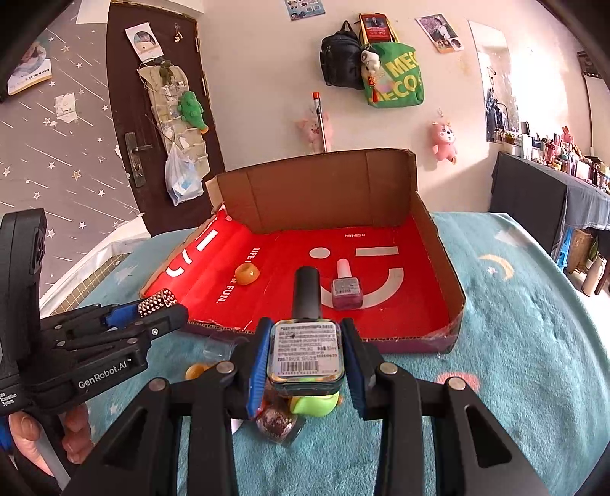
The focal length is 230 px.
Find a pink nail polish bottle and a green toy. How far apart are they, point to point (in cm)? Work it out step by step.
Pink nail polish bottle: pixel (348, 297), depth ≈ 24.8 cm
Green toy: pixel (191, 111), depth ≈ 91.8 cm
Gap across the image ≈ 105.6 cm
Depth gap = 91.8 - 24.8 = 67.0 cm
Total distance = √(gap across the image² + depth gap²) = √(105.6² + 67.0²) = 125.1 cm
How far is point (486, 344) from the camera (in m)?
0.175
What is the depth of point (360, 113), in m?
1.108
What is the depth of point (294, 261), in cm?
35.3
